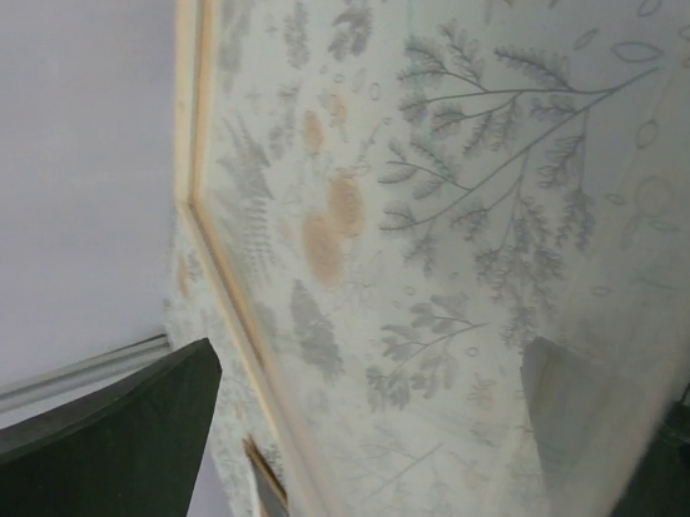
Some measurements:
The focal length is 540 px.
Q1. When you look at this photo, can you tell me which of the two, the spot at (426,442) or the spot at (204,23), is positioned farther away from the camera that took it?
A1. the spot at (204,23)

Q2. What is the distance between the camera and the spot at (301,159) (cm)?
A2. approximately 26.4 centimetres

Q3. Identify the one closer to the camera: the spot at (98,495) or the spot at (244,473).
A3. the spot at (98,495)

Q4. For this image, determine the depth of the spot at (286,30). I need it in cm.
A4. approximately 24.4 centimetres

